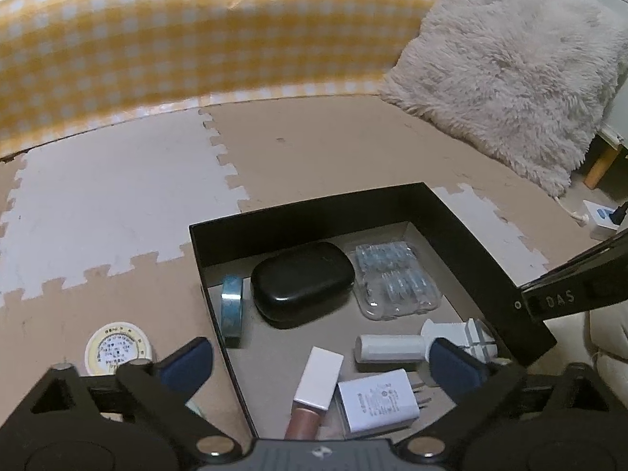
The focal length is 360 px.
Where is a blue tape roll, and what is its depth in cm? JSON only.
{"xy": [232, 304], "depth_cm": 22.6}
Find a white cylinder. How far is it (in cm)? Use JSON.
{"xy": [389, 347], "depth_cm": 22.8}
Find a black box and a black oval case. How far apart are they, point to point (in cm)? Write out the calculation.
Black box: pixel (465, 240), depth ~ 26.1 cm
Black oval case: pixel (303, 283), depth ~ 25.2 cm
Gap across the image ~ 12.9 cm
Depth gap = 26.1 - 25.2 = 0.9 cm
Total distance = sqrt(gap across the image**2 + depth gap**2) = sqrt(12.9**2 + 0.9**2) = 12.9 cm
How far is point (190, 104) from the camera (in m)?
0.481
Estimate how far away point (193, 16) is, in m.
0.360
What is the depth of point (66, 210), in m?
0.313
